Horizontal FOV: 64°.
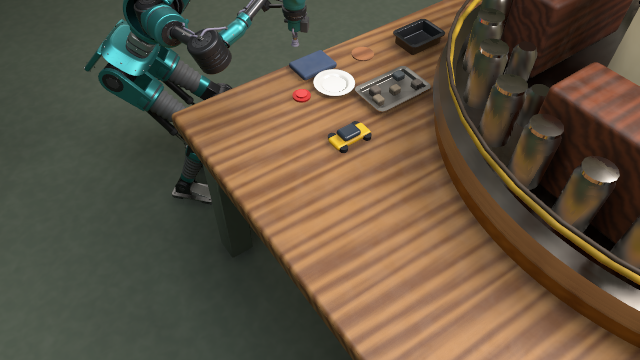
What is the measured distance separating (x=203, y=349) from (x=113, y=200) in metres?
0.852

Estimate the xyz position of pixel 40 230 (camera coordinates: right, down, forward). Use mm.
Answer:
(-1198, 216, 2197)

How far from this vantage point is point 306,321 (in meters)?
1.941

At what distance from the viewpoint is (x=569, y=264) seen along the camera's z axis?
113.1 centimetres

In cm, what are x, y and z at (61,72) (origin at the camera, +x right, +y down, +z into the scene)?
(-146.1, -60.8, 289.9)

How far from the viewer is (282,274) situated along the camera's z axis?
207.2cm

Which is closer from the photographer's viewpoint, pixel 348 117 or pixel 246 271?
pixel 348 117

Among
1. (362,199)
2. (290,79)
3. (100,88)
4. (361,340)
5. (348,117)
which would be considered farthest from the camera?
(100,88)

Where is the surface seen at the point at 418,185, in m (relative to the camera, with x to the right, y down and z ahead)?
(0.277, 0.015, 1.444)

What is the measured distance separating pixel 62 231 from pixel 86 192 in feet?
0.719

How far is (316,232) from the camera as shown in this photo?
133.6 cm

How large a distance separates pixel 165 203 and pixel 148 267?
1.082ft

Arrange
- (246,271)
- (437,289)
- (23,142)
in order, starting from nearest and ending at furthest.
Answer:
(437,289), (246,271), (23,142)

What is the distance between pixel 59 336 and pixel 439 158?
1.510m

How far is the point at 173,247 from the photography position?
2149 mm

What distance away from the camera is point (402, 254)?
129.5cm

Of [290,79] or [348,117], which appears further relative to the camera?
[290,79]

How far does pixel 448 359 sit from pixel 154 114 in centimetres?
141.2

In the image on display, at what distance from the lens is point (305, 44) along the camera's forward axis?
10.173ft

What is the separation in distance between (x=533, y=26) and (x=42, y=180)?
7.064 feet

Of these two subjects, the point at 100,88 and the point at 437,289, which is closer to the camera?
the point at 437,289

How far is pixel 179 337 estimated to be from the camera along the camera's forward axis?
189.5 cm

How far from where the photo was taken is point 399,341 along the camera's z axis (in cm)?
114.6
